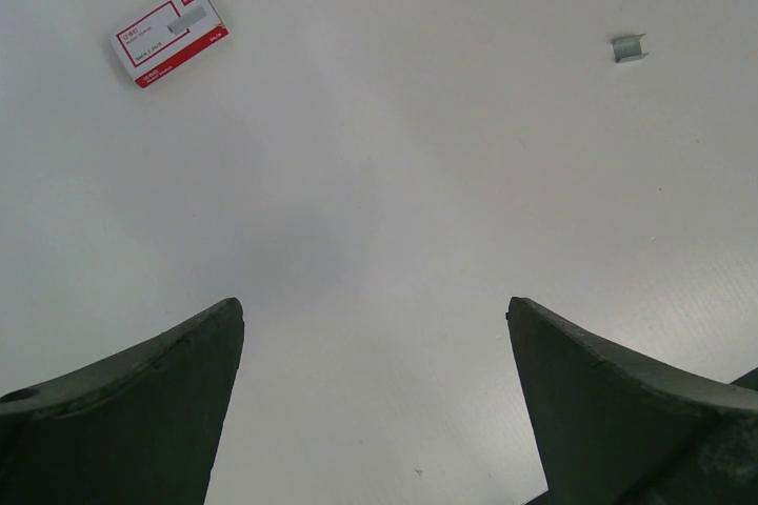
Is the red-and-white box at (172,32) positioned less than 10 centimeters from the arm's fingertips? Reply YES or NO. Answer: NO
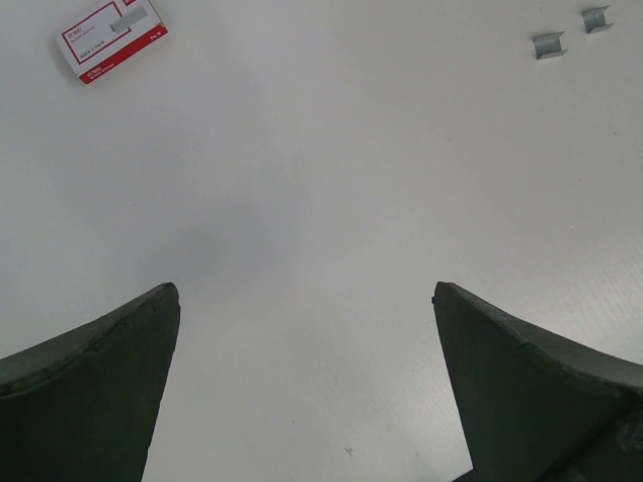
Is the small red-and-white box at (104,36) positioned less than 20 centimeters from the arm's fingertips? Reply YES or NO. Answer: NO
